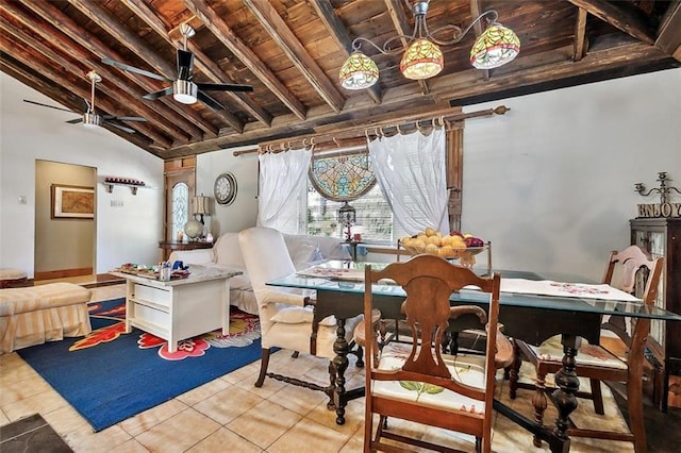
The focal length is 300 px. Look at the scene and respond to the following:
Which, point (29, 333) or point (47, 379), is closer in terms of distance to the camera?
point (47, 379)

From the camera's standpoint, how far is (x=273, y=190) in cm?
458

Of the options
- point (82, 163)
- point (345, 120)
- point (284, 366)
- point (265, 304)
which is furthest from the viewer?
point (82, 163)

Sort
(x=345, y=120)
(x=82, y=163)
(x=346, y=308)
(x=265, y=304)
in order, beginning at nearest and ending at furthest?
(x=346, y=308) < (x=265, y=304) < (x=345, y=120) < (x=82, y=163)

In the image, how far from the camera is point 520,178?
10.1ft

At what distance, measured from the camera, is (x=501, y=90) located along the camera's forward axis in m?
3.09

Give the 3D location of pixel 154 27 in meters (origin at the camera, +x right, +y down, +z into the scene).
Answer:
(-1.87, -2.01, 3.01)

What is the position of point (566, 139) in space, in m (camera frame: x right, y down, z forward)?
(2.17, -0.83, 2.87)

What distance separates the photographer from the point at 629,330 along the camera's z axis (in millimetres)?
2158

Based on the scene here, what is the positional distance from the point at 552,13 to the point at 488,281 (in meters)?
2.69

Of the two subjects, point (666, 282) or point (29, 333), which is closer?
point (666, 282)

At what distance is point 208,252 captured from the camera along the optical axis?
468 cm

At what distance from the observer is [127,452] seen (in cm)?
149

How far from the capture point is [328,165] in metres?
4.30

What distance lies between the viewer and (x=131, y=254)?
6039 mm

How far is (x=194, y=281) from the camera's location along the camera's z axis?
9.04 feet

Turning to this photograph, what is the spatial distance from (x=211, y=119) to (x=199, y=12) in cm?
252

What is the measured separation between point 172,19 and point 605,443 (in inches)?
188

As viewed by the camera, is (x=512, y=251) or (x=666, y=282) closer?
(x=666, y=282)

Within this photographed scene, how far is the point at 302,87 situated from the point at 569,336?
3693mm

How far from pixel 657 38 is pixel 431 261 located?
2844mm

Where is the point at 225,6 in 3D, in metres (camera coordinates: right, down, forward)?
(-1.10, -2.09, 2.84)

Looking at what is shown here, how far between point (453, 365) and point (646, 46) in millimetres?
3038
